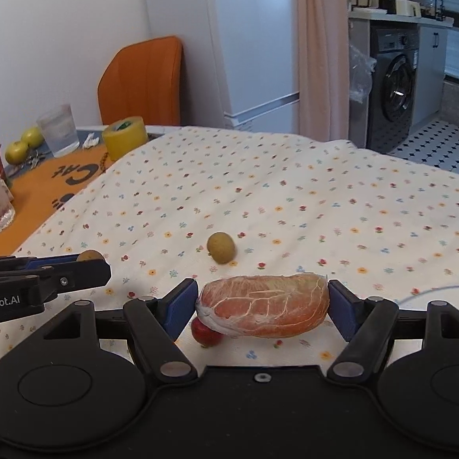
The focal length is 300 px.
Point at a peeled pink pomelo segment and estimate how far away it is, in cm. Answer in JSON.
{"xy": [268, 307], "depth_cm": 11.7}
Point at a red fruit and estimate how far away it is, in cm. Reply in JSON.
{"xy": [207, 337], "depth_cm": 19.8}
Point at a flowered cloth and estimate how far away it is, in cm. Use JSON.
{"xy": [388, 226], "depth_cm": 28.0}
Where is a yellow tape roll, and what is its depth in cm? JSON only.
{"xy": [123, 135], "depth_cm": 43.7}
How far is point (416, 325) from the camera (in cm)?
8.2
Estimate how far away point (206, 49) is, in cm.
83.4
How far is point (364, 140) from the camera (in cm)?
153.8
